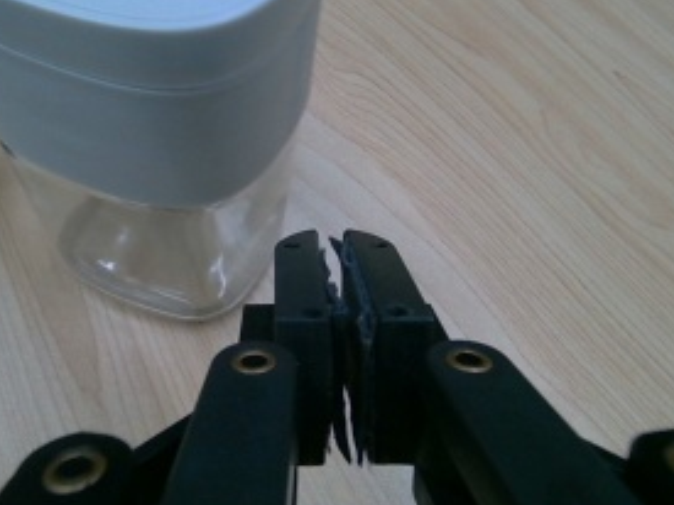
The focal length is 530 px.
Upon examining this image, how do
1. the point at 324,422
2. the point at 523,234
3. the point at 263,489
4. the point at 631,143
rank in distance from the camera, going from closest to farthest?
the point at 263,489 → the point at 324,422 → the point at 523,234 → the point at 631,143

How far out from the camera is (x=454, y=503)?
0.223 feet

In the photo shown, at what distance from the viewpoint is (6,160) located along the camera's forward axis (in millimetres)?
196

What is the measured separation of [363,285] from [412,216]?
136 millimetres

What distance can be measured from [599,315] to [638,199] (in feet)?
0.227

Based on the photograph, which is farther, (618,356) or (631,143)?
(631,143)

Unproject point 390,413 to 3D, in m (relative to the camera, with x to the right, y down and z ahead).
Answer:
(0.008, 0.023, 0.079)

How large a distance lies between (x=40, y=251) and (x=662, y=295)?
0.239 m

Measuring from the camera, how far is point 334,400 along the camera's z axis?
8.2cm

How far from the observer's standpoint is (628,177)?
0.843ft

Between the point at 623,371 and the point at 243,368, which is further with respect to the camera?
the point at 623,371

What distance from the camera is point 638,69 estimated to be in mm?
303

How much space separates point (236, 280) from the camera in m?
0.190

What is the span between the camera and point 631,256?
0.232 meters

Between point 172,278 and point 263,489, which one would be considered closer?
point 263,489

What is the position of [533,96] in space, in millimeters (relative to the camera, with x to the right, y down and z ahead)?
(97, -78, 275)

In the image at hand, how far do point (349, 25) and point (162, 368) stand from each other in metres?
0.201

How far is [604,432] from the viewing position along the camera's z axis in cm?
19.0

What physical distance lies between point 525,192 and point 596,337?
6.7 centimetres

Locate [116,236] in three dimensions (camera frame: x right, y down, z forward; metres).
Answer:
(-0.081, -0.006, 0.189)

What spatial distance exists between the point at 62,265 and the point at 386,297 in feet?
0.464

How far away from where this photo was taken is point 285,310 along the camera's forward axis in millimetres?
80

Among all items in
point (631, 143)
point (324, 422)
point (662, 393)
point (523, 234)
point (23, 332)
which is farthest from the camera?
point (631, 143)
